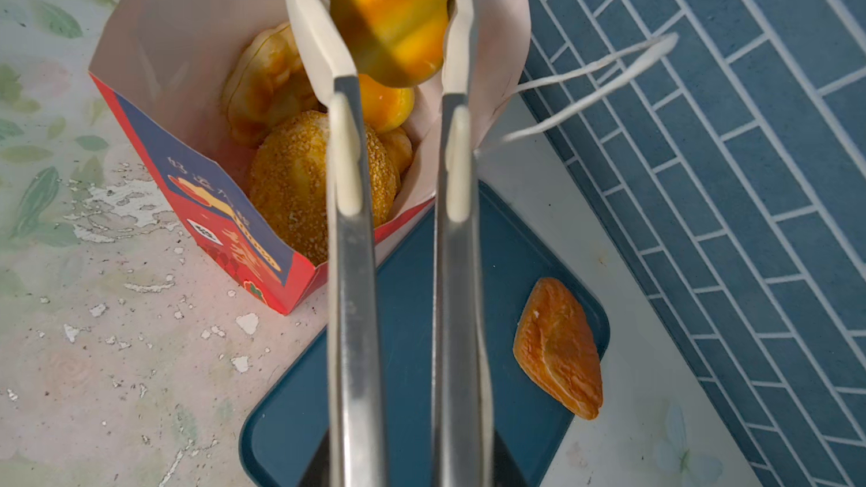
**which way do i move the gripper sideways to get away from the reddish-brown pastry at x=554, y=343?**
left

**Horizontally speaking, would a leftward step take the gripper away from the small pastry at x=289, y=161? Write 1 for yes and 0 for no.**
0

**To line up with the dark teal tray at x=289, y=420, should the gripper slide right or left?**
left

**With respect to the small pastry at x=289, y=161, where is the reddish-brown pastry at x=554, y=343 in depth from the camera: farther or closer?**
farther

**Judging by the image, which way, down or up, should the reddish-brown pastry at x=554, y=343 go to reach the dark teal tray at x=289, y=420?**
down

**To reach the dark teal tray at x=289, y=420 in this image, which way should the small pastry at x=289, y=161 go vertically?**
down

